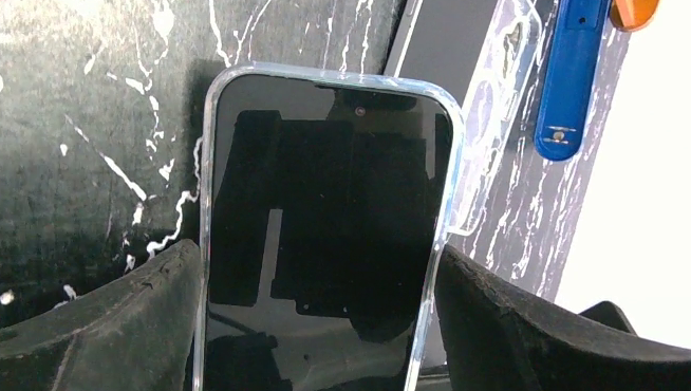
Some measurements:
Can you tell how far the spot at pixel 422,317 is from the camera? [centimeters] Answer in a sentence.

Relative to the camera, the spot at pixel 422,317 sits at a depth of 14.5cm.

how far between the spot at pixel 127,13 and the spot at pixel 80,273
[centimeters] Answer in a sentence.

A straight line from the spot at pixel 127,13 to the spot at pixel 80,273 would be 7.0cm long.

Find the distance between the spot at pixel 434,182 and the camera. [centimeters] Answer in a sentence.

From where the picture was taken, the spot at pixel 434,182 is about 13.5cm away.

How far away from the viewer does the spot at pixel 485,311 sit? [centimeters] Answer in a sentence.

The spot at pixel 485,311 has a depth from the camera of 10.1cm.

